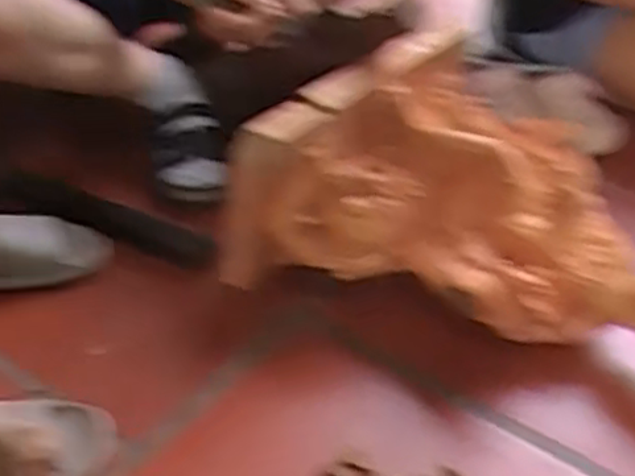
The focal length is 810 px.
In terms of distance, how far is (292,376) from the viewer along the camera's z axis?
2.809ft

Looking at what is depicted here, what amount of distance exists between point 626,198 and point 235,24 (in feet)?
2.066

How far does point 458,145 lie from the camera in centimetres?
89.5

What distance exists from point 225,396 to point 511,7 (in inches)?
34.20

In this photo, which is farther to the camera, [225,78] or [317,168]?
[225,78]

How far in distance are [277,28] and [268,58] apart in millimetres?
77

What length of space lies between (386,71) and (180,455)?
484 mm

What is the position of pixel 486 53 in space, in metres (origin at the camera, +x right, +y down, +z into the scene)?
(0.309, -0.338, 1.467)

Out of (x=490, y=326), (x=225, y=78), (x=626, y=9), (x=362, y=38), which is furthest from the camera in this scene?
(x=626, y=9)

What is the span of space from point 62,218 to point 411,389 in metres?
0.458

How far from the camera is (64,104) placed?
39.63 inches

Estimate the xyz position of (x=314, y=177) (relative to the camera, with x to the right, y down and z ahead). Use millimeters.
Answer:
(-3, -63, 838)

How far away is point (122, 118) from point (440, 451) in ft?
1.870

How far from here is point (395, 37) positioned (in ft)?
3.078

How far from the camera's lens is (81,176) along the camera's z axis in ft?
3.726

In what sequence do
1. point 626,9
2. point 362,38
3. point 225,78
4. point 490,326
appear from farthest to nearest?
1. point 626,9
2. point 225,78
3. point 362,38
4. point 490,326

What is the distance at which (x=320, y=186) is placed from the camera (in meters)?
0.845

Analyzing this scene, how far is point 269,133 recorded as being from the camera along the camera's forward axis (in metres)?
0.831

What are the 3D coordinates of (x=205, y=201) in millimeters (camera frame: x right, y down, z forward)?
(-144, -48, 1041)

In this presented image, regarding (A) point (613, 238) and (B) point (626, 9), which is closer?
(A) point (613, 238)

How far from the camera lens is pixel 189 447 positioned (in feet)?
2.526

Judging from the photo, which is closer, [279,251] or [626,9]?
[279,251]

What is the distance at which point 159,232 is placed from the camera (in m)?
0.981
